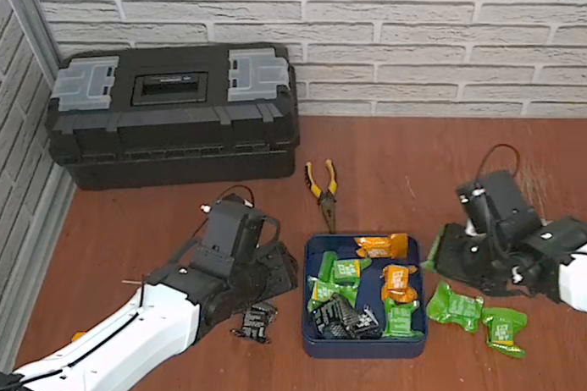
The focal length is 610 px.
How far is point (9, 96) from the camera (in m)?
1.031
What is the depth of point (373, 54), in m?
1.155
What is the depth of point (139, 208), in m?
1.092
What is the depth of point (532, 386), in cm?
90.2
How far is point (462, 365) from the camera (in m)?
0.917
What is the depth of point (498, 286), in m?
0.794
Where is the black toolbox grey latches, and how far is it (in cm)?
(118, 116), 98.8 cm
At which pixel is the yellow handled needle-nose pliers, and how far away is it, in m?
(327, 199), 1.103 m
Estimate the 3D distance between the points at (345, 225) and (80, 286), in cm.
44.8
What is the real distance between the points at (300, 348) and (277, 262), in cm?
19.2
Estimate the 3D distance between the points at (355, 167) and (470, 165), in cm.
21.8
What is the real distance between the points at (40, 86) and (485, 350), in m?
0.908
